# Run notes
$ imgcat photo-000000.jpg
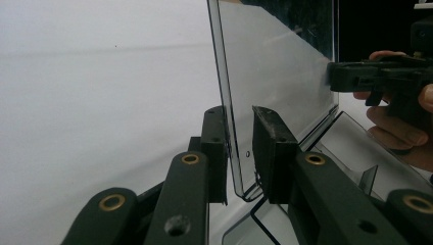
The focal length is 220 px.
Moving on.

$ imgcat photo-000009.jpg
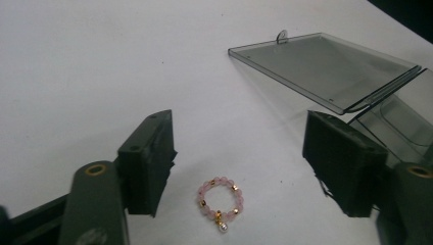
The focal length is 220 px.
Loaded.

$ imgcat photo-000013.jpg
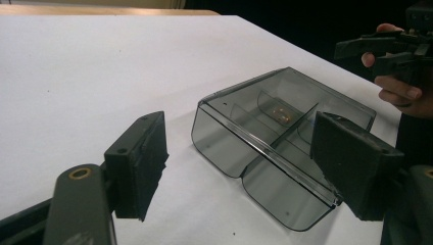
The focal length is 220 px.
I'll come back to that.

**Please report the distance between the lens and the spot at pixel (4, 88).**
around 20.1 centimetres

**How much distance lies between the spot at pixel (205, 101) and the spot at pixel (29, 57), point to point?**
around 21.5 centimetres

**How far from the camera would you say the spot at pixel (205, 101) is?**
around 19.0 centimetres

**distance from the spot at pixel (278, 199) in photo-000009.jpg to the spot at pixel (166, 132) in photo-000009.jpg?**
around 9.2 centimetres

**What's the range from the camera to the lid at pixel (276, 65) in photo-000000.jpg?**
around 14.2 centimetres

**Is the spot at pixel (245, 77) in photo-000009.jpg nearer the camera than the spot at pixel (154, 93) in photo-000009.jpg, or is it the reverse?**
the spot at pixel (154, 93) in photo-000009.jpg

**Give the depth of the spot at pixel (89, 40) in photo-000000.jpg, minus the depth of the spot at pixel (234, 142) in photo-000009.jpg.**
4.5 centimetres

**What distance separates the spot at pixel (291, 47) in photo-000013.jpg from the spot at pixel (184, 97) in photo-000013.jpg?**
around 44.2 centimetres

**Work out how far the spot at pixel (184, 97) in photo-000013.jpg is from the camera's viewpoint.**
around 27.1 centimetres

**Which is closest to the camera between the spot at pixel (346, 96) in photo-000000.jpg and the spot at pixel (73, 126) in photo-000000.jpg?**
the spot at pixel (73, 126) in photo-000000.jpg

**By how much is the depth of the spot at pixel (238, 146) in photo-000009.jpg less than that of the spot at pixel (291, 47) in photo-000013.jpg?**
43.8 centimetres

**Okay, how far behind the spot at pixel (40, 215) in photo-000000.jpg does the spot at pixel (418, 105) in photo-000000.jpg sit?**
around 11.7 centimetres

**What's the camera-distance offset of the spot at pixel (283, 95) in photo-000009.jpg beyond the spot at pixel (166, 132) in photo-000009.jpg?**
around 12.2 centimetres

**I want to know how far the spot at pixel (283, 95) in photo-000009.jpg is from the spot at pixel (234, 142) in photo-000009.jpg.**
around 8.3 centimetres

